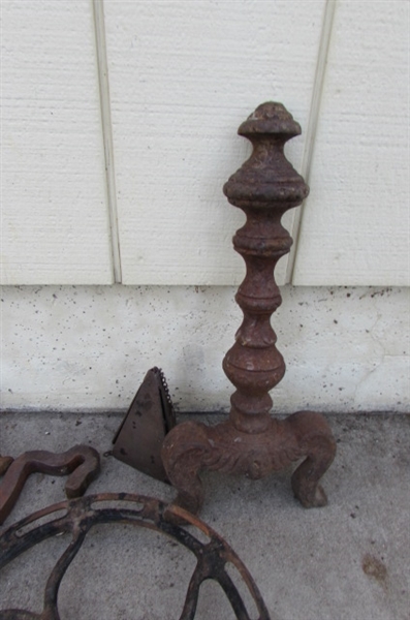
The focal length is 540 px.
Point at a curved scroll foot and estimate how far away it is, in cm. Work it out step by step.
Location: (250, 455)
Edges: (163, 461), (335, 451)
Apparent span = √((335 - 163)² + (461 - 451)²) = 172 px
Physical span ≈ 17.8 cm
Depth = focal length × physical span / apparent span = 540 × 17.8 / 172 = 55.9 cm
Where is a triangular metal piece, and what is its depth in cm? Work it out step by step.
Location: (146, 427)
Edges: (138, 469), (157, 368)
Apparent span = √((157 - 138)² + (469 - 368)²) = 103 px
Physical span ≈ 11.5 cm
Depth = focal length × physical span / apparent span = 540 × 11.5 / 103 = 60.3 cm
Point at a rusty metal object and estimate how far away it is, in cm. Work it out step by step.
Location: (255, 338)
Edges: (246, 474), (271, 102)
Apparent span = √((271 - 246)² + (474 - 102)²) = 373 px
Physical span ≈ 37.7 cm
Depth = focal length × physical span / apparent span = 540 × 37.7 / 373 = 54.6 cm
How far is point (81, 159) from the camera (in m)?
0.573
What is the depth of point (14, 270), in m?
0.627
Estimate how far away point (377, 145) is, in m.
0.577
